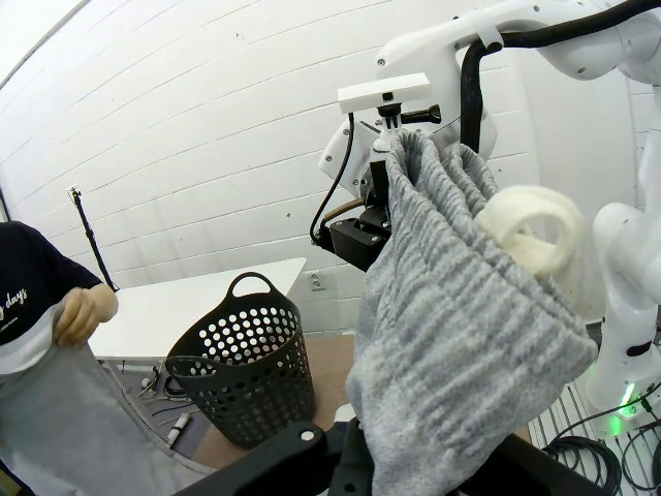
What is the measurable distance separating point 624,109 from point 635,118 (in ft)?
0.27

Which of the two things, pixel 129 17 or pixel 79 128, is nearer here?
pixel 129 17

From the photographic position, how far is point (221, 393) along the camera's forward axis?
506 millimetres

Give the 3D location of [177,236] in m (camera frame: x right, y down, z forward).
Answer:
(-0.854, -0.093, 1.981)

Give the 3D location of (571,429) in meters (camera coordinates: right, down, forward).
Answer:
(0.473, 0.345, 0.562)

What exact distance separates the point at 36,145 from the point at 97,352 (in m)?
1.83

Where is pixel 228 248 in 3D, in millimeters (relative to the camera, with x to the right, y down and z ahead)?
(-536, -22, 1947)

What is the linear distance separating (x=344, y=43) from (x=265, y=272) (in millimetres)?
1055

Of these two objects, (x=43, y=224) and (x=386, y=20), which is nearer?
(x=386, y=20)

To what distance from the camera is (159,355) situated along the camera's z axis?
38.83 inches

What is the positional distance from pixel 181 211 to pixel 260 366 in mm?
1618

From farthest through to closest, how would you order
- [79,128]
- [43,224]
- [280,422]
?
[43,224] > [79,128] > [280,422]

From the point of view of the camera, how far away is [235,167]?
69.83 inches

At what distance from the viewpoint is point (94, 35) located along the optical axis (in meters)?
1.58

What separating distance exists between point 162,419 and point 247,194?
4.816 feet

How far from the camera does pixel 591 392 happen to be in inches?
23.69

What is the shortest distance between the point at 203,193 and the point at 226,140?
31.3cm

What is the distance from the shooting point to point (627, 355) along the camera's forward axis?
0.51 m

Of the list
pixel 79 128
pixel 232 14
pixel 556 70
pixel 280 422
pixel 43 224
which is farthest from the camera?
pixel 43 224

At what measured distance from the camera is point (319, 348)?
84.2 centimetres

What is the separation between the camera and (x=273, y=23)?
1.48 m

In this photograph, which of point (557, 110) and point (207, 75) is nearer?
point (557, 110)

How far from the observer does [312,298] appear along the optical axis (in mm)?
1985
